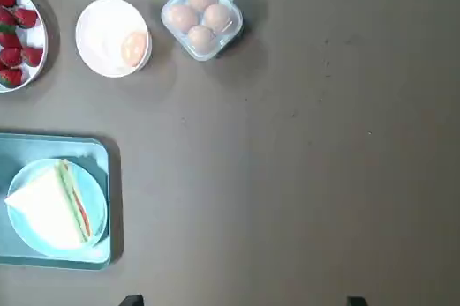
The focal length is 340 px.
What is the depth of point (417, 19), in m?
0.543
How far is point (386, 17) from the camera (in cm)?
54.5
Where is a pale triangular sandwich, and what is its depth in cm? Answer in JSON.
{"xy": [50, 204], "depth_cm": 57.8}
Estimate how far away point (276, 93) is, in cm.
57.7
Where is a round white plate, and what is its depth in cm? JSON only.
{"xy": [109, 18], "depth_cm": 55.0}
